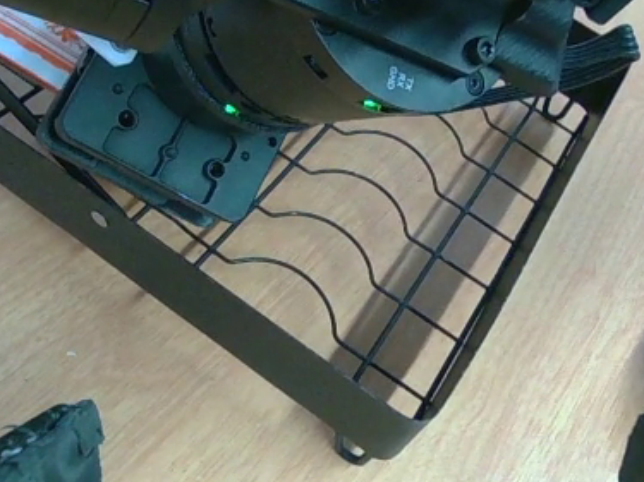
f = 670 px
range to the Dish Rack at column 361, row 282 from gripper tips (m): 0.254
